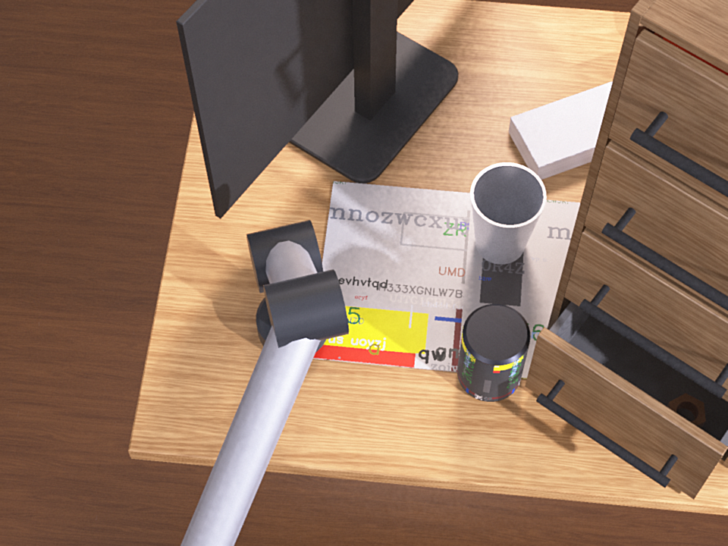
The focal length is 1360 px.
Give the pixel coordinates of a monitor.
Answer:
[290, 76]

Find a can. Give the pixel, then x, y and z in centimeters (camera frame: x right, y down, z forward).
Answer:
(493, 352), at (13.9, 8.5, 145.7)

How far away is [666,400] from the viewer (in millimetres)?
1536

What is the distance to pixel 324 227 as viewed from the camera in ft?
5.447

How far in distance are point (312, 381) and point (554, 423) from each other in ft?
0.923

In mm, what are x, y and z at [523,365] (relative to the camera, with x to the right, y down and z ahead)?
(177, 103, 1506)

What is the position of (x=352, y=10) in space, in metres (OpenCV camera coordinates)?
(-0.013, -0.301, 1.554)

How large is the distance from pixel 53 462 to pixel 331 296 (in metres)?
1.386

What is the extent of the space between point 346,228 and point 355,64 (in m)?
0.199

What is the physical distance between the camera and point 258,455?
1.301 metres

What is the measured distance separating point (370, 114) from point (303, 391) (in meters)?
0.377

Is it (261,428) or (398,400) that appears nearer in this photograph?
(261,428)

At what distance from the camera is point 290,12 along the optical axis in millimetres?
1421

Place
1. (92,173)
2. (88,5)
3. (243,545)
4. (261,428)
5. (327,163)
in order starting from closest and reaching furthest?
1. (261,428)
2. (327,163)
3. (243,545)
4. (92,173)
5. (88,5)

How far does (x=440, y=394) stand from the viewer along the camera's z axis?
1.556 m

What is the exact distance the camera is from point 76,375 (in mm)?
2585

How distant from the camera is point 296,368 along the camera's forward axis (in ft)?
4.224

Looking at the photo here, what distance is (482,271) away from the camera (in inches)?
64.11

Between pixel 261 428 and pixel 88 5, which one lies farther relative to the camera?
pixel 88 5
